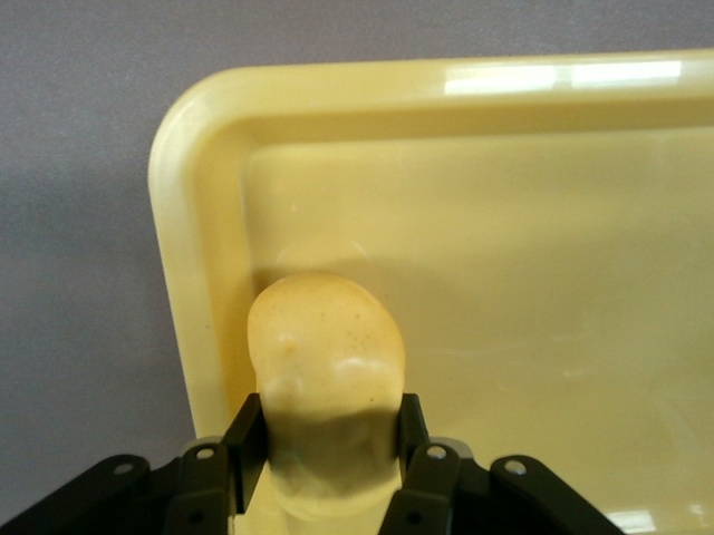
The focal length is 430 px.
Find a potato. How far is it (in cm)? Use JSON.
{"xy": [326, 346], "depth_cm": 13.7}
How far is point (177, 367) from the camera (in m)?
0.19
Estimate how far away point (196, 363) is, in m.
0.18
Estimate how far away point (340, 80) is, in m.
0.15
